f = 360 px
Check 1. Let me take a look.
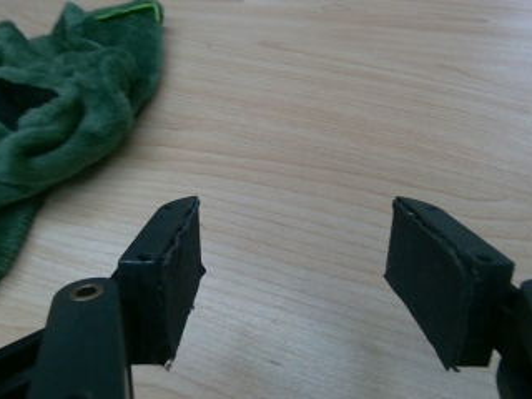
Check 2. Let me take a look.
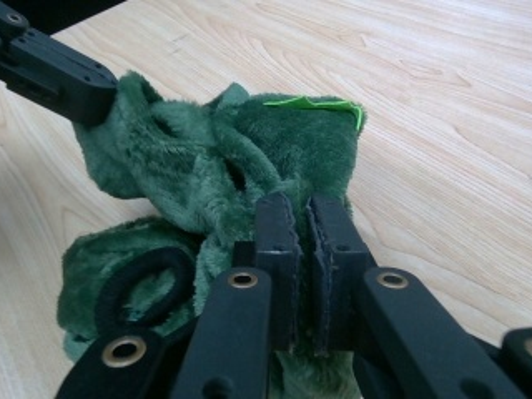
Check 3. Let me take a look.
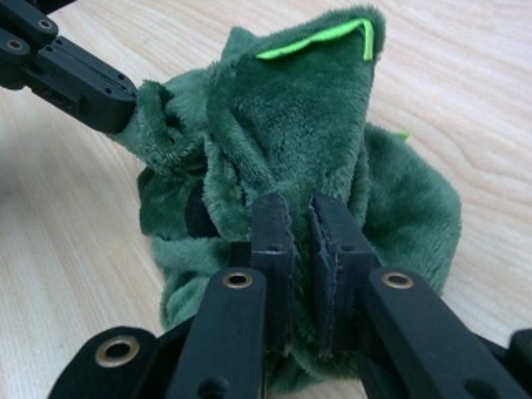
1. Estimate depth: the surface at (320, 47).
121 mm
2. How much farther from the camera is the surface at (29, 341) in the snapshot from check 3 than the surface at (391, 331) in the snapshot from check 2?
119 mm
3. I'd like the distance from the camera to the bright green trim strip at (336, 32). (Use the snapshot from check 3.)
115 mm
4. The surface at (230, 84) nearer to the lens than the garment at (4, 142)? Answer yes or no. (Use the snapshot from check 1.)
no
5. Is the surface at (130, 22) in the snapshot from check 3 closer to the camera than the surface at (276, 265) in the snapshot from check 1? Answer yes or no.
no
